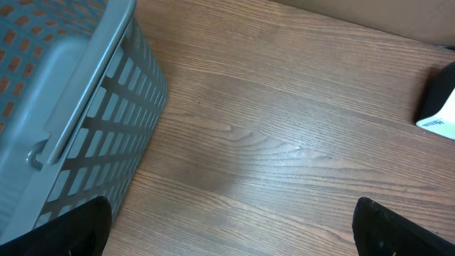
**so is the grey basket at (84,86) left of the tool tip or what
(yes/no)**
Yes

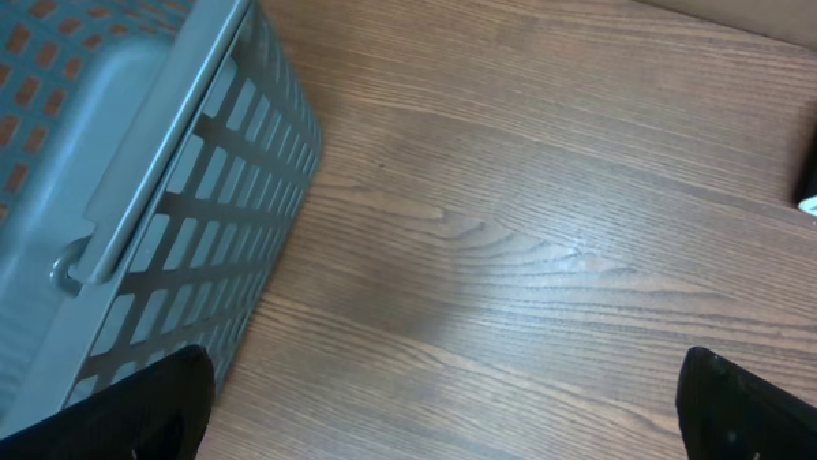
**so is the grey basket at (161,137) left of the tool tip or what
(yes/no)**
Yes

